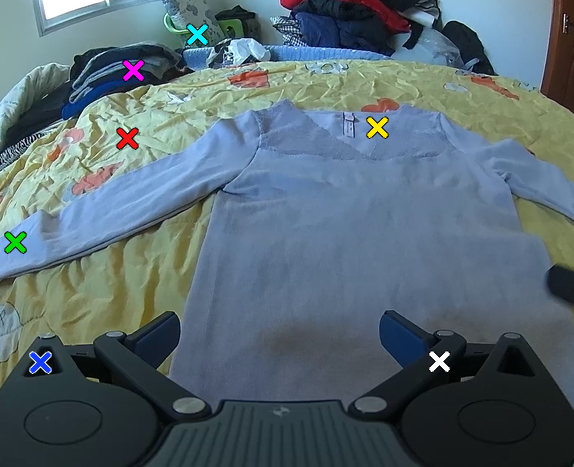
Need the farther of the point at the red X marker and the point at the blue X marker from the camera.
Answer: the point at the red X marker
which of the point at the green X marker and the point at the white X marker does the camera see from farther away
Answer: the point at the green X marker
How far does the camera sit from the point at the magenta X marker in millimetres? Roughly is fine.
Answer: approx. 575 millimetres
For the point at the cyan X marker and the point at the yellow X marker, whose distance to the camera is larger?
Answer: the point at the cyan X marker
